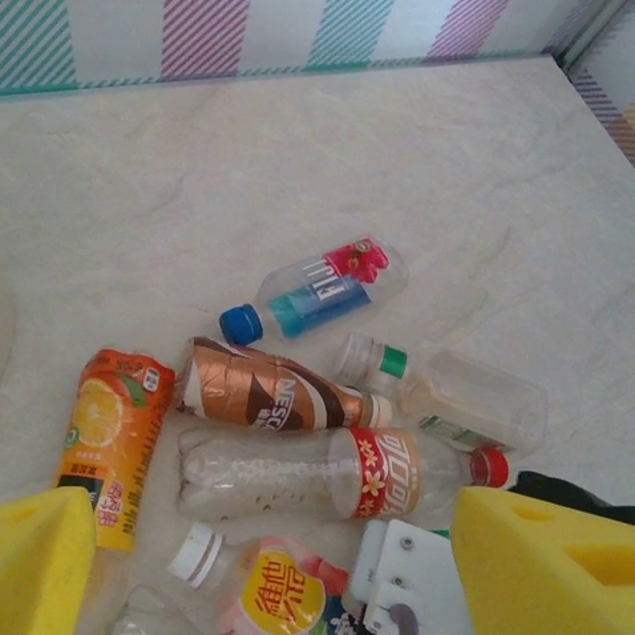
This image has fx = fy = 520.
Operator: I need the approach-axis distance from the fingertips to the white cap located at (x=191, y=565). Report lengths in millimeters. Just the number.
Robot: 144
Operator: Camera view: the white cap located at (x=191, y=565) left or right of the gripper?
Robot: left
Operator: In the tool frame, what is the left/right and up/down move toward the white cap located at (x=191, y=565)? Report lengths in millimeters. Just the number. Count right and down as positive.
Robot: (-46, 194)
